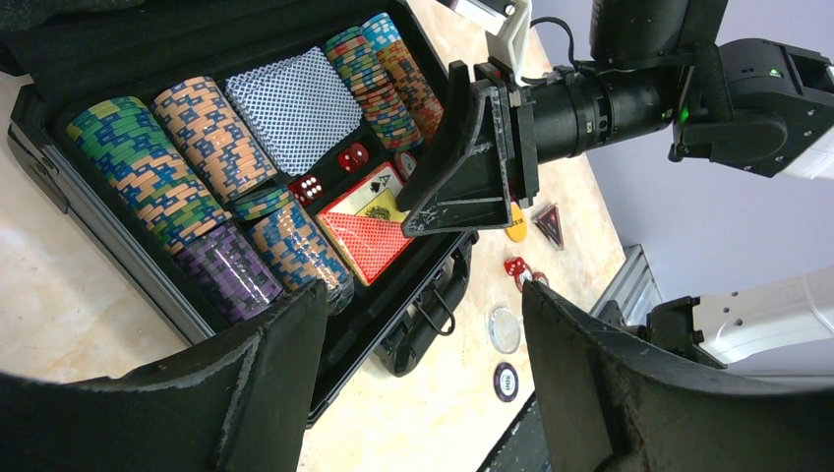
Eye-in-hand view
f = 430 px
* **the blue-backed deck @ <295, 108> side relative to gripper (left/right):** left
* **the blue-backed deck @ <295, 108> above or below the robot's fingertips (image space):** above
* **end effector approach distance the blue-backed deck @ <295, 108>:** 18.7 centimetres
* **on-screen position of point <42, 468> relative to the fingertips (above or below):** below
